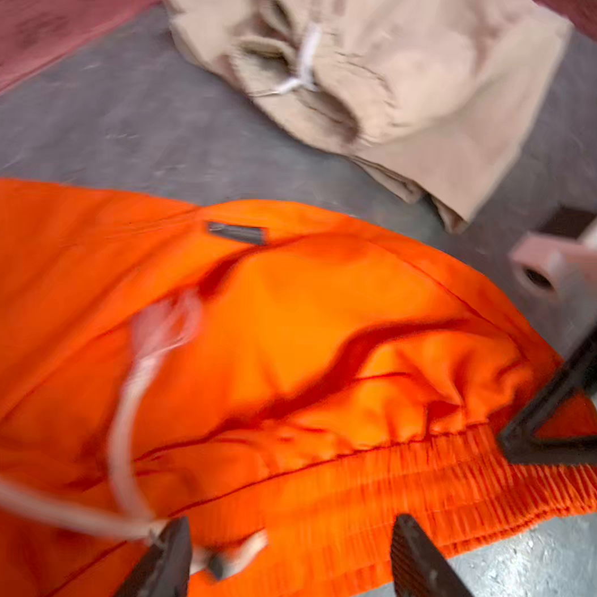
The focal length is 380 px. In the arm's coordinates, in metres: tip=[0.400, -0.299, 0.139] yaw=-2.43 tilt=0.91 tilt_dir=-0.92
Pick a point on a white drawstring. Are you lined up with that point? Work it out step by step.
White drawstring: at (128, 405)
Going straight down, the gripper lands at: (272, 527)
Gap right in the picture: about -0.076 m
Gap up in the picture: about 0.055 m
Picture right, in the arm's axes = (cos(yaw), sin(yaw)) = (cos(-2.43), sin(-2.43)) = (-0.757, -0.653)
Picture up, in the arm's axes = (-sin(yaw), cos(yaw)) = (0.653, -0.757)
Move = gap right * picture right + gap up * picture up = -0.076 * (-0.757, -0.653) + 0.055 * (0.653, -0.757) = (0.093, 0.008) m
Target = tip + move = (0.400, -0.299) + (0.093, 0.008) = (0.493, -0.291) m
Distance to move = sqrt(0.093^2 + 0.008^2) = 0.093 m
Lined up (within 0.02 m)? 0.093 >= 0.02, so no
